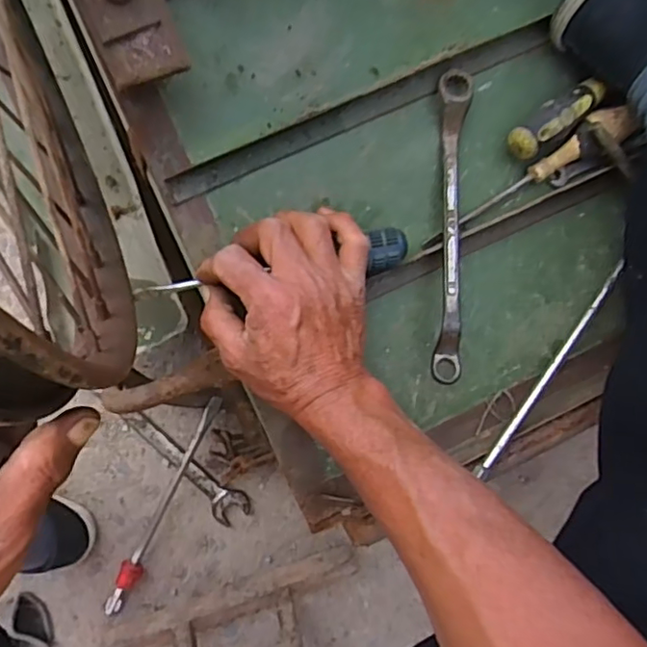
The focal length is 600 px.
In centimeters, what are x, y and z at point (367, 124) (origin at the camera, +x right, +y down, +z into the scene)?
(3.2, -14.6, 43.5)

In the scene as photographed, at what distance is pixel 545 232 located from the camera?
47.2 cm

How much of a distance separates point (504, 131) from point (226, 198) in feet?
0.719

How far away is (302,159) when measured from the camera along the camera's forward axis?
1.401 feet

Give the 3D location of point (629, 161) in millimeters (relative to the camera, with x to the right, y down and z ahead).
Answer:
(235, -125, 458)

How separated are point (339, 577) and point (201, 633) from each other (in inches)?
6.70

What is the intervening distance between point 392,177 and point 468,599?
0.287 m

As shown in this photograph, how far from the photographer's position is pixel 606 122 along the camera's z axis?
44.7cm

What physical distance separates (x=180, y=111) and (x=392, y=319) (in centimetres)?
21.3

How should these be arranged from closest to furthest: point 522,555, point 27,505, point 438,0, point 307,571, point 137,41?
point 27,505 < point 522,555 < point 137,41 < point 438,0 < point 307,571

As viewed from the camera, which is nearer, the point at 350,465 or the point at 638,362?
the point at 350,465

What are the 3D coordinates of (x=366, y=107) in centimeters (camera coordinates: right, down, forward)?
(3.1, -15.7, 43.2)

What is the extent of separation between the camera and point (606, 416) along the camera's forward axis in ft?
1.420

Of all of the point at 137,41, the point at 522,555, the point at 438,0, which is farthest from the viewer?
the point at 438,0

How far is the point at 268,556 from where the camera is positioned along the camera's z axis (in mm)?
702

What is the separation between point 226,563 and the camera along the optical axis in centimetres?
70.0

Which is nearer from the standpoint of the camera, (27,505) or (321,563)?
(27,505)

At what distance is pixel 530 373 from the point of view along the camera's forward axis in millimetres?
487

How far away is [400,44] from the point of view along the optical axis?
43.6 cm

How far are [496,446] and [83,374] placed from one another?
1.082 feet

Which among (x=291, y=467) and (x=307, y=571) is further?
(x=307, y=571)

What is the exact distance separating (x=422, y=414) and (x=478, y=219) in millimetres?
157

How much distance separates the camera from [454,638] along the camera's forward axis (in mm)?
292
